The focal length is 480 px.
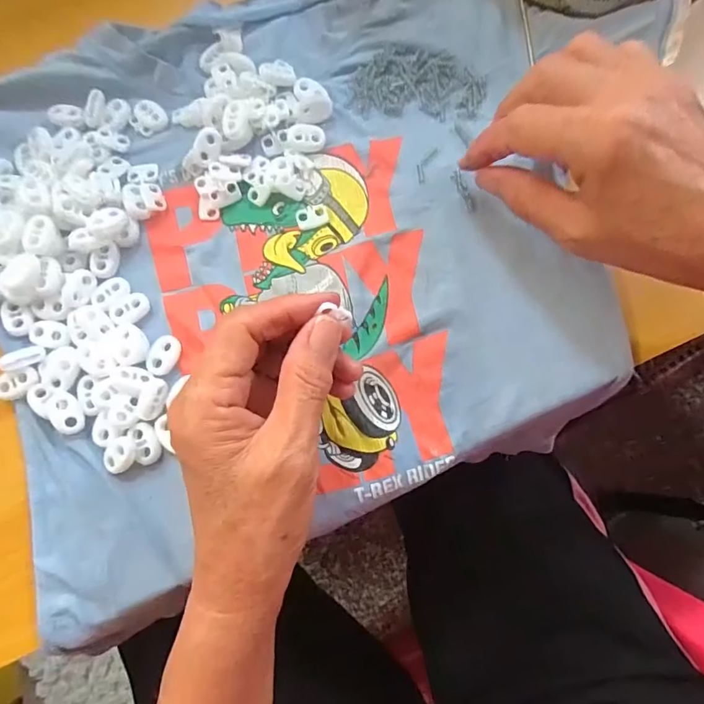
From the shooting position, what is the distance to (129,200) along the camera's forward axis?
27.6 cm

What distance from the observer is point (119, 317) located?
26.8 cm

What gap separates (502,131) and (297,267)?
128 millimetres

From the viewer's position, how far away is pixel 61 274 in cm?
26.9

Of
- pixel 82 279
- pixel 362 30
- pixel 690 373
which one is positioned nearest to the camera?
pixel 82 279

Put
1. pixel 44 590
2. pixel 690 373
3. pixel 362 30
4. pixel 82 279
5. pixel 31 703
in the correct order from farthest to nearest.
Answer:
pixel 690 373 > pixel 31 703 > pixel 362 30 > pixel 82 279 > pixel 44 590

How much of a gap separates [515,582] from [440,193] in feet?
0.972

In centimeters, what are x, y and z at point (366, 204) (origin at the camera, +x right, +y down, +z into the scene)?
(0.9, -8.7, 28.4)

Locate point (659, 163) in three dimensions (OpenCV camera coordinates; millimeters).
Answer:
(124, -76, 193)

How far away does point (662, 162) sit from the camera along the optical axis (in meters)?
0.192

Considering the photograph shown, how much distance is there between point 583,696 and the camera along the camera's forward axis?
33.4 centimetres

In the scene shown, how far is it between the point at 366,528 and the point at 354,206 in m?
0.601

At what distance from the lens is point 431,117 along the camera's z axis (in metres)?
0.295

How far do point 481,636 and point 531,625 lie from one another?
3.8cm

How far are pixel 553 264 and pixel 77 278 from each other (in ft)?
0.882

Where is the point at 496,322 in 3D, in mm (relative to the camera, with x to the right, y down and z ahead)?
(81, -16, 267)

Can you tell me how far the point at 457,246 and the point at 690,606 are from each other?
36.3cm

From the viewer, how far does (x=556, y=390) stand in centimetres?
26.0

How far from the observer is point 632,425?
2.462 feet

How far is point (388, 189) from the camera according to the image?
28.6cm

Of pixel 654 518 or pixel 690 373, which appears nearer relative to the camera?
pixel 654 518

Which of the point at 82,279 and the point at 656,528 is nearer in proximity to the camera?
the point at 82,279

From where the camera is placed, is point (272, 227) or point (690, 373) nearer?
point (272, 227)
